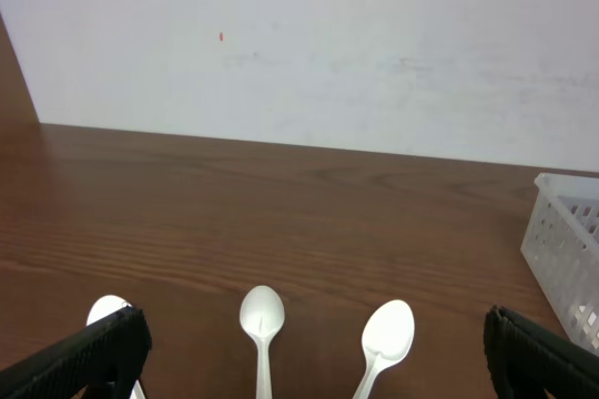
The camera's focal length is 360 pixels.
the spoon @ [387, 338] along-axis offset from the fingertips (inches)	5.2
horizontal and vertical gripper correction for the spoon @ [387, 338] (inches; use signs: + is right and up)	[2.3, -5.8]
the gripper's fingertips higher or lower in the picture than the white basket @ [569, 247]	lower
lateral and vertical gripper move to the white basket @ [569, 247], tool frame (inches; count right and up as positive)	[8.6, -3.8]
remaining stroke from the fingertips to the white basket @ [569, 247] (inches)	7.2
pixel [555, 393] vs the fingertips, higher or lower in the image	lower
